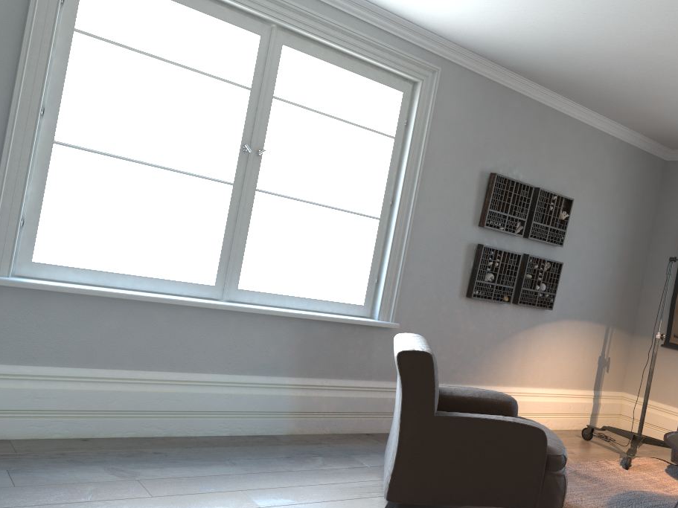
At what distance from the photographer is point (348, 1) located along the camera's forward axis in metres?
4.05

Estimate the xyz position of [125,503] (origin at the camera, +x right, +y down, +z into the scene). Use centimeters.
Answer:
(-88, 103, 270)

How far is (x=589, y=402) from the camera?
240 inches

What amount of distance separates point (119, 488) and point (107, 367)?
79 cm

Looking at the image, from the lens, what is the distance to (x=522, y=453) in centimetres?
309

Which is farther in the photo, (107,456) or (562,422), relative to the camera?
(562,422)

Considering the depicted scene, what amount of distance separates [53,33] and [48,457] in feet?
6.53

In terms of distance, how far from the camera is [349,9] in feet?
13.4

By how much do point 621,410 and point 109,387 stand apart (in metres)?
5.00

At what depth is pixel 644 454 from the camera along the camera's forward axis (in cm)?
551

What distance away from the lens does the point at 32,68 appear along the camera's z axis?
3.07 meters

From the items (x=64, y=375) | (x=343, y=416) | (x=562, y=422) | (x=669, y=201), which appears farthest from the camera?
(x=669, y=201)

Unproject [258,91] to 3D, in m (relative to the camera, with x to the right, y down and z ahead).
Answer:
(-0.47, -0.95, 3.84)

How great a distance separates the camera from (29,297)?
319 centimetres

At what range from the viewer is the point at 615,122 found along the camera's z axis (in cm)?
576

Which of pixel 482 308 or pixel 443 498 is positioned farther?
pixel 482 308

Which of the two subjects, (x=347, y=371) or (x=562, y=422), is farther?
(x=562, y=422)

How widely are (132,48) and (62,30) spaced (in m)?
0.34

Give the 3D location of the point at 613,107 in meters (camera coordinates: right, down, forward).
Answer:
(2.21, -1.18, 5.35)

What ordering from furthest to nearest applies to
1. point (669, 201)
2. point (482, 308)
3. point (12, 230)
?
point (669, 201) → point (482, 308) → point (12, 230)

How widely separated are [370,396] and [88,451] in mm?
1940

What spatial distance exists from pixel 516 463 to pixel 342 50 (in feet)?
8.55

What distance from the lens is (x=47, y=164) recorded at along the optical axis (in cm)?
321
